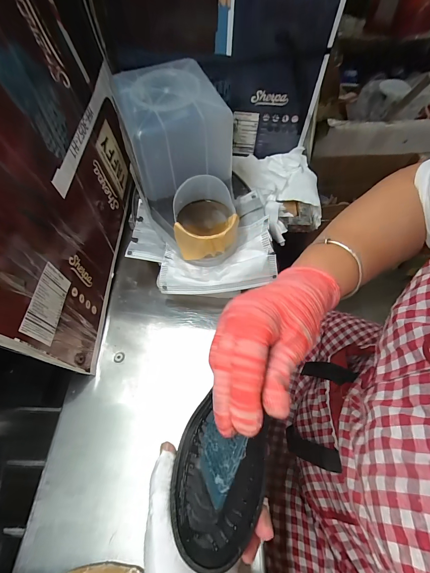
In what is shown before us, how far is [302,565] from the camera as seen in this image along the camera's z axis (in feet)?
1.177

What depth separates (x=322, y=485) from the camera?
0.354 meters

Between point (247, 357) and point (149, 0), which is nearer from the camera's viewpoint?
point (247, 357)

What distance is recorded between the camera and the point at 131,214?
0.509 m

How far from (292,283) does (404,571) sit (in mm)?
182

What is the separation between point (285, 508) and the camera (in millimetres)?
391

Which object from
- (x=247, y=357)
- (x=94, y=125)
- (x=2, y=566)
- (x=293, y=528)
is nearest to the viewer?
(x=247, y=357)

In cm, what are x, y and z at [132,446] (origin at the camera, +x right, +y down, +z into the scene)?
(-9.6, 18.5, 32.9)

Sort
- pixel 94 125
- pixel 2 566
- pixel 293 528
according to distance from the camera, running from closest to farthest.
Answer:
pixel 2 566
pixel 293 528
pixel 94 125

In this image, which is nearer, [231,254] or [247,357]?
[247,357]

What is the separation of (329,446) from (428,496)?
0.644 ft

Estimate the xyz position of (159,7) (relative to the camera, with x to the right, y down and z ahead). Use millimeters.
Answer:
(-87, -438, 447)

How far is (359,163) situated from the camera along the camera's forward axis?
114.1 cm

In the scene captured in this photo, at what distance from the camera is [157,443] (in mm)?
325

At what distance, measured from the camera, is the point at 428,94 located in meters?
1.128

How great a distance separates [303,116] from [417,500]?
549 millimetres

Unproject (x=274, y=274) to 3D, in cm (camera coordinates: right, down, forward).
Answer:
(8.4, -1.7, 40.1)

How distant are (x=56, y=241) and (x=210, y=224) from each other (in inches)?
7.92

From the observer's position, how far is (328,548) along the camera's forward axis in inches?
13.56

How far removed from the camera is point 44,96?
1.020 ft

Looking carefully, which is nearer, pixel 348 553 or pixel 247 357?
pixel 247 357

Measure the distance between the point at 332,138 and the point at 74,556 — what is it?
128.6cm

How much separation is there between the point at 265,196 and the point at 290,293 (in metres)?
0.328
